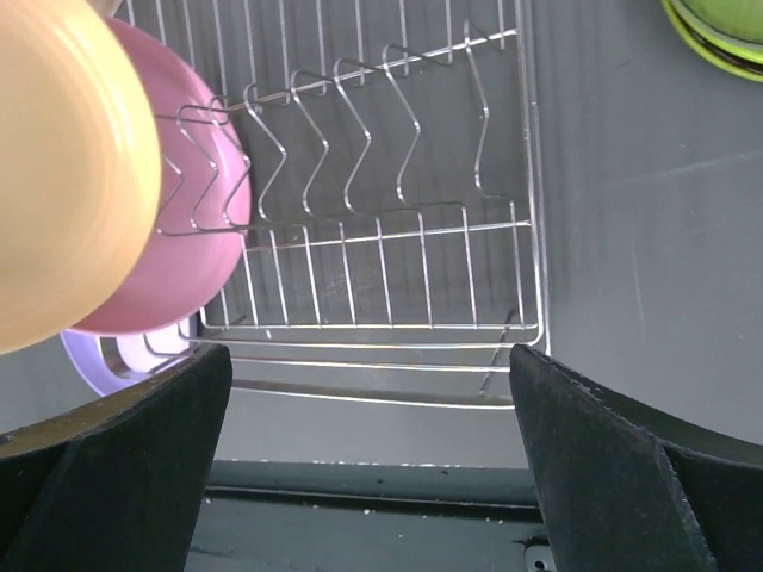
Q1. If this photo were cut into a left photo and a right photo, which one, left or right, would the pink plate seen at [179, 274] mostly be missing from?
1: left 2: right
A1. 2

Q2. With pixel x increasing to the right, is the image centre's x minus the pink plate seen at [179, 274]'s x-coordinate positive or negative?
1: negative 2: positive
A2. 2

